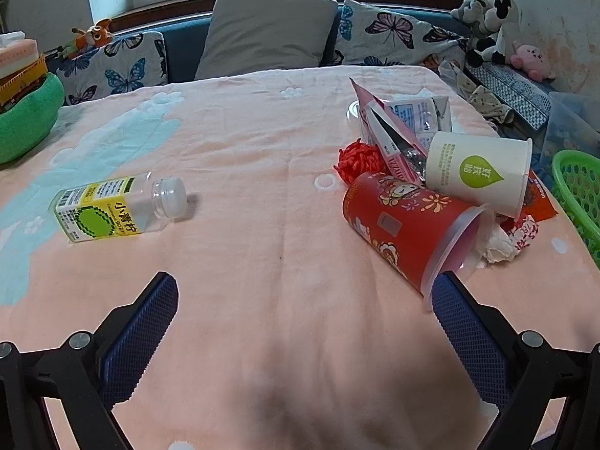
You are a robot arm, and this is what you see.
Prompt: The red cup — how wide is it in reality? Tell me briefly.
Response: Something like 6.5 centimetres.

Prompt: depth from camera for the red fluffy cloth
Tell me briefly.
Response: Somewhere near 30.0 centimetres.

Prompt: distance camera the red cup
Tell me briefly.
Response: 19.9 centimetres or so.

